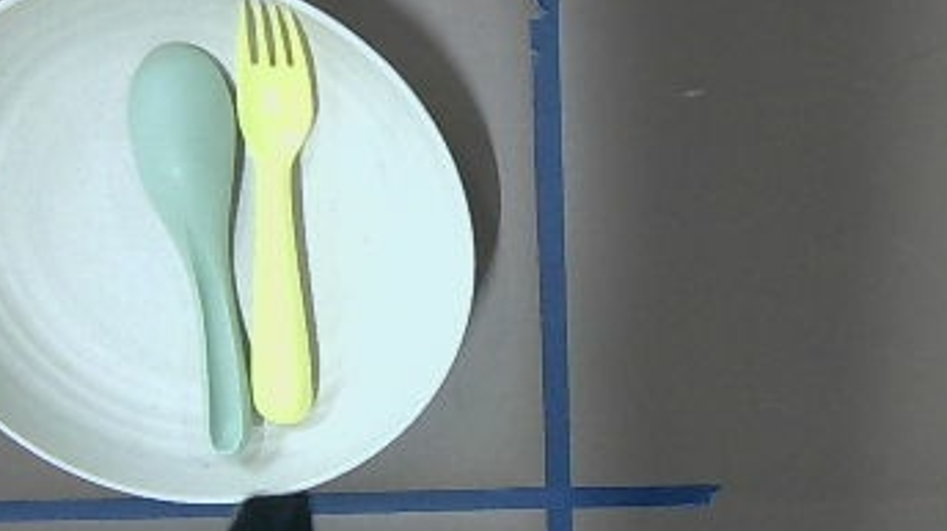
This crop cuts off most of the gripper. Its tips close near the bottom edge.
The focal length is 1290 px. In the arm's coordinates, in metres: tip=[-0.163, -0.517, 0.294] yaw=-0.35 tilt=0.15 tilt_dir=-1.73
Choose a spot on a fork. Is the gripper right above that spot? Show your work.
Fork: pixel (273, 72)
Going straight down, the gripper lands at: (630, 19)
Gap right in the picture ≈ -0.119 m
Gap up in the picture ≈ -0.012 m
Picture right, in the arm's axes = (cos(yaw), sin(yaw)) = (cos(-0.35), sin(-0.35)) = (0.939, -0.343)
Picture up, in the arm's axes = (-sin(yaw), cos(yaw)) = (0.343, 0.939)
Move = gap right × picture right + gap up × picture up = -0.119 × (0.939, -0.343) + (-0.012) × (0.343, 0.939) = (-0.116, 0.030) m
New position = tip + move = (-0.163, -0.517) + (-0.116, 0.030) = (-0.279, -0.487) m
Distance to move = √((-0.116)² + 0.030²) = 0.120 m
Lined up (within 0.02 m)? 0.120 ≥ 0.02, so no
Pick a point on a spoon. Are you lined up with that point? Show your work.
Spoon: pixel (183, 114)
Going straight down, the gripper lands at: (630, 19)
Gap right in the picture ≈ -0.152 m
Gap up in the picture ≈ -0.027 m
Picture right, in the arm's axes = (cos(yaw), sin(yaw)) = (cos(-0.35), sin(-0.35)) = (0.939, -0.343)
Picture up, in the arm's axes = (-sin(yaw), cos(yaw)) = (0.343, 0.939)
Move = gap right × picture right + gap up × picture up = -0.152 × (0.939, -0.343) + (-0.027) × (0.343, 0.939) = (-0.152, 0.027) m
New position = tip + move = (-0.163, -0.517) + (-0.152, 0.027) = (-0.315, -0.490) m
Distance to move = √((-0.152)² + 0.027²) = 0.154 m
Lined up (within 0.02 m)? 0.154 ≥ 0.02, so no
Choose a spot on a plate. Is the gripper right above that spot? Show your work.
Plate: pixel (42, 279)
Going straight down, the gripper lands at: (630, 19)
Gap right in the picture ≈ -0.215 m
Gap up in the picture ≈ -0.090 m
Picture right, in the arm's axes = (cos(yaw), sin(yaw)) = (cos(-0.35), sin(-0.35)) = (0.939, -0.343)
Picture up, in the arm's axes = (-sin(yaw), cos(yaw)) = (0.343, 0.939)
Move = gap right × picture right + gap up × picture up = -0.215 × (0.939, -0.343) + (-0.090) × (0.343, 0.939) = (-0.233, -0.011) m
New position = tip + move = (-0.163, -0.517) + (-0.233, -0.011) = (-0.396, -0.528) m
Distance to move = √((-0.233)² + (-0.011)²) = 0.233 m
Lined up (within 0.02 m)? 0.233 ≥ 0.02, so no
